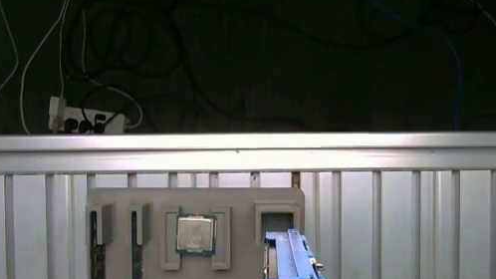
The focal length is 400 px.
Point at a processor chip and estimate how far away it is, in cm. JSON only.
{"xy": [196, 228], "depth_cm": 36.4}
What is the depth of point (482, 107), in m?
1.24
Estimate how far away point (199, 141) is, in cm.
38.4
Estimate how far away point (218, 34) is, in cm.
121.0
